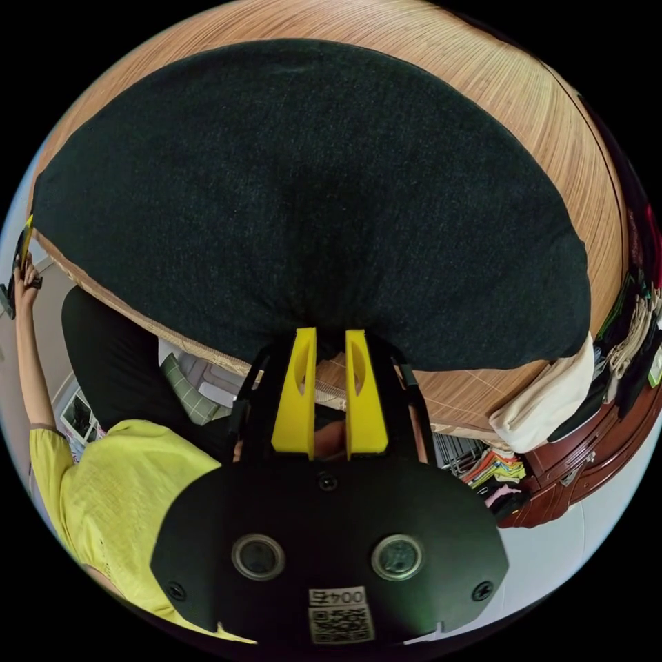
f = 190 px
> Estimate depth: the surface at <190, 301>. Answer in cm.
I'd estimate 13.0 cm.
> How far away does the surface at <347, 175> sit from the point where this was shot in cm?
Its depth is about 9.6 cm.
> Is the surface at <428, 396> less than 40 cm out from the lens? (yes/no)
yes
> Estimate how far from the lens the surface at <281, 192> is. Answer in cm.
Looks like 10.0 cm.
